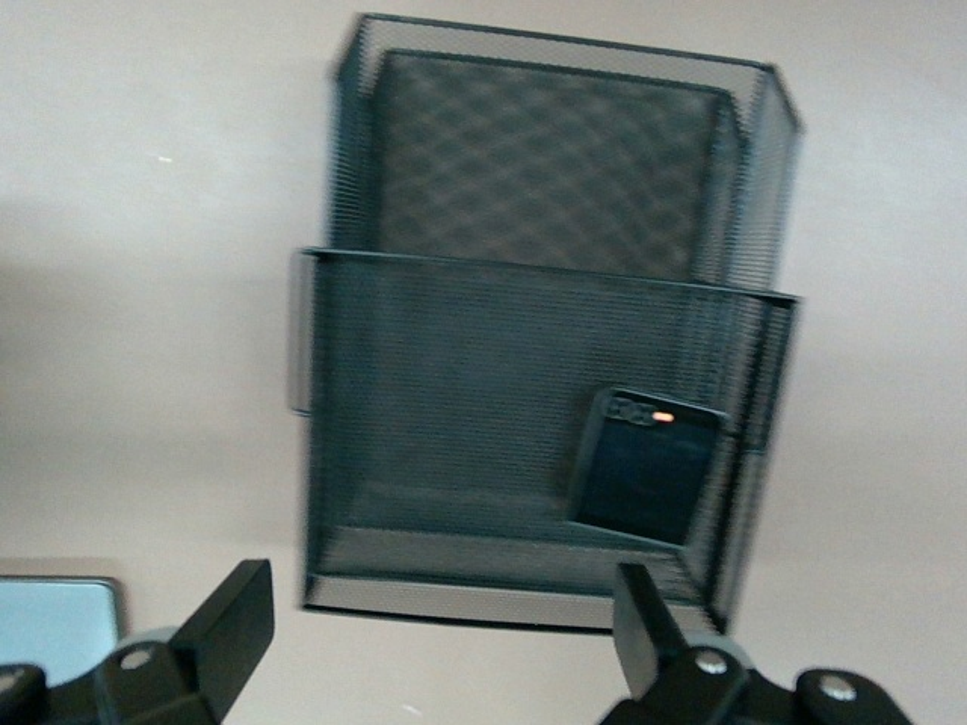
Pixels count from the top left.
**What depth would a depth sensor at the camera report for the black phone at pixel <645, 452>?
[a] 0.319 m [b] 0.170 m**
a

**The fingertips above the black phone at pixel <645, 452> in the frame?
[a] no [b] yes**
a

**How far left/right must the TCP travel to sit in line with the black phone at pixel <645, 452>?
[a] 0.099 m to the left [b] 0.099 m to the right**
b

